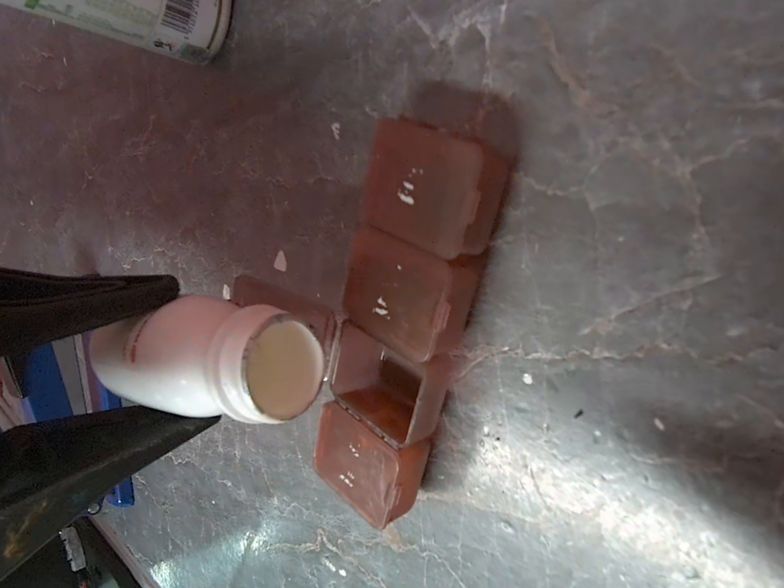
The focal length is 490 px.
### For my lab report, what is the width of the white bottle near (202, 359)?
31 mm

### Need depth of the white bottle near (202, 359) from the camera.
126 mm

